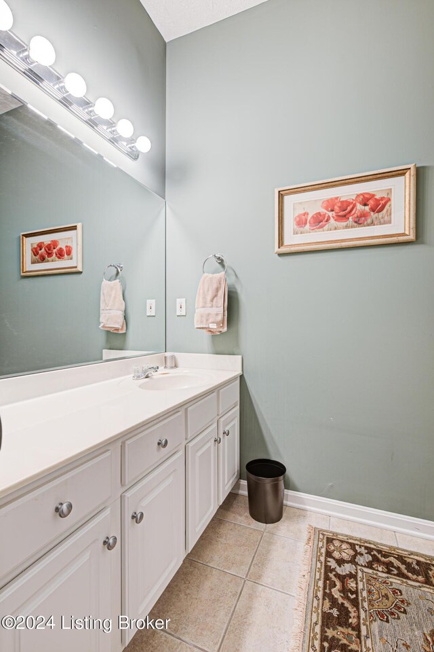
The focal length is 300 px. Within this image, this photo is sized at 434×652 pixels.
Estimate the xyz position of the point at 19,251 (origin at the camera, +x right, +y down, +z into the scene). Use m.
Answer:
(-0.72, -0.27, 1.09)

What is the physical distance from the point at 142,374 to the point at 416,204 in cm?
163

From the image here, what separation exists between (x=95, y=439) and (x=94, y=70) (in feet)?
5.62

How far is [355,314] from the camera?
1.59m

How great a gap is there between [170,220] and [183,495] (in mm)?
1644

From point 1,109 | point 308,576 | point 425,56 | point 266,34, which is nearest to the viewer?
point 1,109

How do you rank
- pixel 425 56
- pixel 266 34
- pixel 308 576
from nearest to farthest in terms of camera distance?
1. pixel 308 576
2. pixel 425 56
3. pixel 266 34

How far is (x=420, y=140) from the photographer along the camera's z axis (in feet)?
4.80

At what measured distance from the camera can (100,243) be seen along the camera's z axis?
4.86 feet

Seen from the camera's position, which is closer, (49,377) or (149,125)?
(49,377)

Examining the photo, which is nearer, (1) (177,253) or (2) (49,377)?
(2) (49,377)

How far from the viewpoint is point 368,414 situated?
62.2 inches

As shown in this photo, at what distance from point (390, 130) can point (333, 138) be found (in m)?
0.28

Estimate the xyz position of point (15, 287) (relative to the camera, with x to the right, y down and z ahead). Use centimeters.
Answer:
(-73, -14, 108)

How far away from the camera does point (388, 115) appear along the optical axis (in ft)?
4.98

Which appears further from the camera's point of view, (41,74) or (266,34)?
(266,34)

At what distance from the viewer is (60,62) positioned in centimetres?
127

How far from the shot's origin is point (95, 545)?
2.45 feet

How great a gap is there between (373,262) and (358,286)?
14 centimetres

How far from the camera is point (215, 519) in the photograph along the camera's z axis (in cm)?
160

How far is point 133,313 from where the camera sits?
1.74 metres

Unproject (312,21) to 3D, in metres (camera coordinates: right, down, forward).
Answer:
(0.54, -1.71, 1.67)

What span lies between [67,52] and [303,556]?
8.08ft
